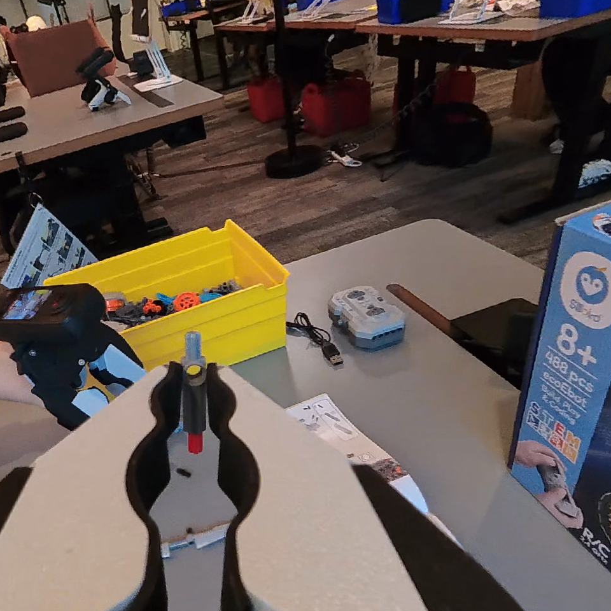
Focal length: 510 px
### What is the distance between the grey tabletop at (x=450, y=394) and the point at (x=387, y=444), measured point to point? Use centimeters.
9.7

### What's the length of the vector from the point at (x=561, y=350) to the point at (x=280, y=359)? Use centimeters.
33.2

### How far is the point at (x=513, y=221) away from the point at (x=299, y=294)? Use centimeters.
204.6

